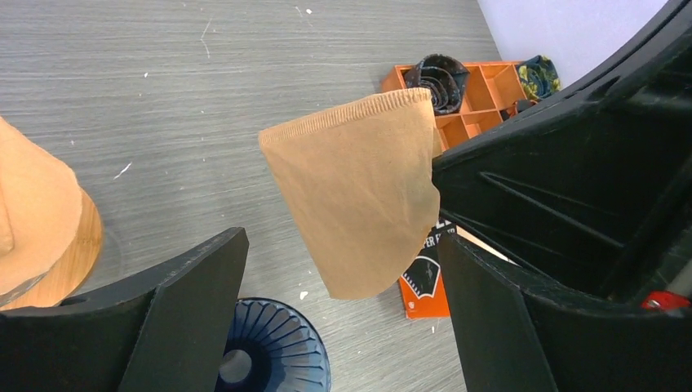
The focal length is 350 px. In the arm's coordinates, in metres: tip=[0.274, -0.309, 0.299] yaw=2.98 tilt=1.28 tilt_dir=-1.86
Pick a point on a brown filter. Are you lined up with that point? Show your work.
Brown filter: at (349, 155)
Spot straight below the gripper: (240, 301)
Gap right in the image ≈ 0.001 m
Gap up in the image ≈ 0.038 m
Image right, in the arm's axes = (cos(yaw), sin(yaw)) = (cos(2.98), sin(2.98)) = (-0.987, 0.161)
Image up, in the arm's axes = (-sin(yaw), cos(yaw)) = (-0.161, -0.987)
Move = gap right × image right + gap up × image up = 0.001 × (-0.987, 0.161) + 0.038 × (-0.161, -0.987) = (-0.007, -0.037) m
Goal = tip + move = (0.274, -0.309) + (-0.007, -0.037) = (0.267, -0.346) m
Distance to move = √((-0.007)² + (-0.037)²) = 0.038 m
Lined up (within 0.02 m)? 0.038 ≥ 0.02, so no
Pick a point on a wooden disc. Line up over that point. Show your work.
Wooden disc: at (68, 273)
Spot straight below the gripper: (240, 301)
Gap right in the image ≈ -0.126 m
Gap up in the image ≈ -0.001 m
Image right, in the arm's axes = (cos(yaw), sin(yaw)) = (cos(2.98), sin(2.98)) = (-0.987, 0.161)
Image up, in the arm's axes = (-sin(yaw), cos(yaw)) = (-0.161, -0.987)
Move = gap right × image right + gap up × image up = -0.126 × (-0.987, 0.161) + (-0.001) × (-0.161, -0.987) = (0.125, -0.019) m
Goal = tip + move = (0.274, -0.309) + (0.125, -0.019) = (0.399, -0.328) m
Distance to move = √(0.125² + (-0.019)²) = 0.126 m
Lined up before the move (within 0.02 m)? 0.126 ≥ 0.02, so no
